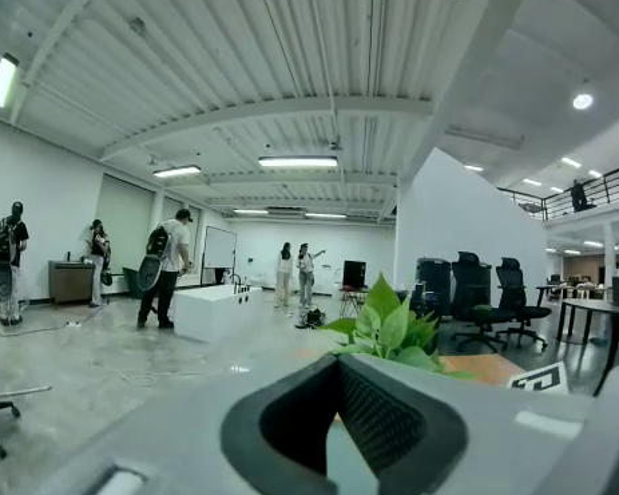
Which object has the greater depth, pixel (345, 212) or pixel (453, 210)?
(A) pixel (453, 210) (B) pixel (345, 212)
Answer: (B) pixel (345, 212)
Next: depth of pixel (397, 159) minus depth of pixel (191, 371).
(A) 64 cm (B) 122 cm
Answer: (B) 122 cm
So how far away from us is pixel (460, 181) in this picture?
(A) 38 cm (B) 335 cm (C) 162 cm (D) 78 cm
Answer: (B) 335 cm
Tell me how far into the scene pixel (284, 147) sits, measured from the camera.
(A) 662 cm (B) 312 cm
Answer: (B) 312 cm
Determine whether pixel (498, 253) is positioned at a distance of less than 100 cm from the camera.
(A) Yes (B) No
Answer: (B) No
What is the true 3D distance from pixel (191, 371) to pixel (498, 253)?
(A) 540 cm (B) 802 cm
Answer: (A) 540 cm
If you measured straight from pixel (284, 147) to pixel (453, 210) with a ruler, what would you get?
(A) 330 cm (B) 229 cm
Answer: (A) 330 cm
